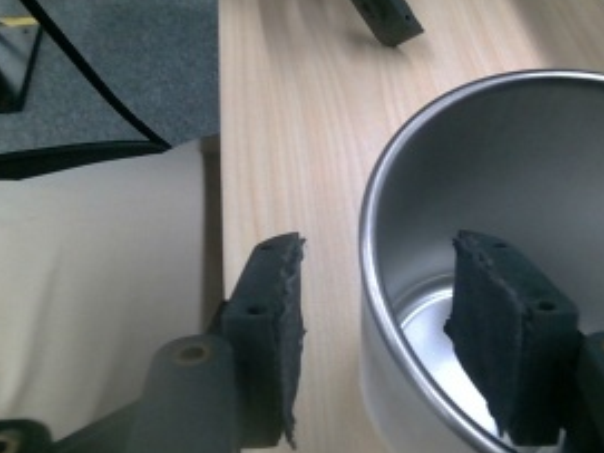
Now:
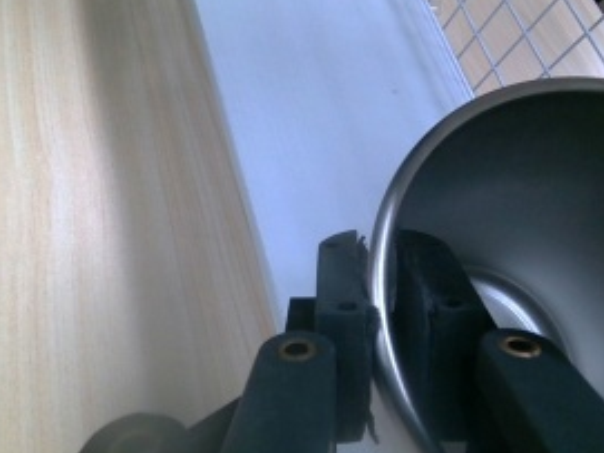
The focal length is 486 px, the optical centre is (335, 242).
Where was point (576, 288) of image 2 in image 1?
out of view
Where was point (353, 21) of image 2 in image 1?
out of view
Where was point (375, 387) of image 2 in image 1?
on the gripper
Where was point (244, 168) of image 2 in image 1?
out of view
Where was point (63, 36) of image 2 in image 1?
[501, 11]
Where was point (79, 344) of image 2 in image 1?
hidden
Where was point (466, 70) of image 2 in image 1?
out of view
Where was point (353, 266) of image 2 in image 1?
on the gripper
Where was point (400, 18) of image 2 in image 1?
out of view
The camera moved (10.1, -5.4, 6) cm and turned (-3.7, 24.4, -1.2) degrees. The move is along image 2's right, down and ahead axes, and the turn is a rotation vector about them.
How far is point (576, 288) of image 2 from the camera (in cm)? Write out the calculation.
In image 1: out of view, so can't triangulate
Depth by eye ≈ 17.1 cm
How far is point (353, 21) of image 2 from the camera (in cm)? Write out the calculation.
In image 1: out of view, so can't triangulate
Depth by eye ≈ 27.2 cm
